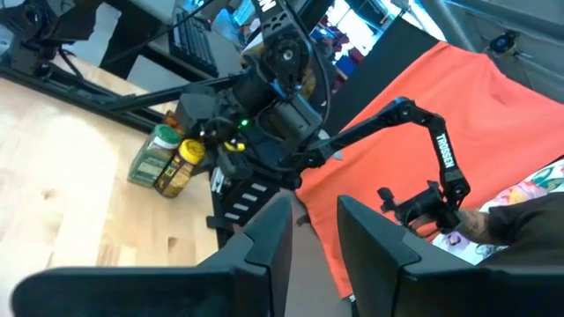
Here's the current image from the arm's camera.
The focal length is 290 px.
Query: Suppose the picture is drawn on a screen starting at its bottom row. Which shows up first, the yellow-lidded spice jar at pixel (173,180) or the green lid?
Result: The yellow-lidded spice jar.
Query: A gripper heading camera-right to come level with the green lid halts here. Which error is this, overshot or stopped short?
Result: Overshot.
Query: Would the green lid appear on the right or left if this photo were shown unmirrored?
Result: Left.
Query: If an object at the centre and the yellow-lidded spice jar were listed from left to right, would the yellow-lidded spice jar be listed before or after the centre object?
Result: Before.
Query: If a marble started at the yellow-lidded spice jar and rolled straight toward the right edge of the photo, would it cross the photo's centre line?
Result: Yes.
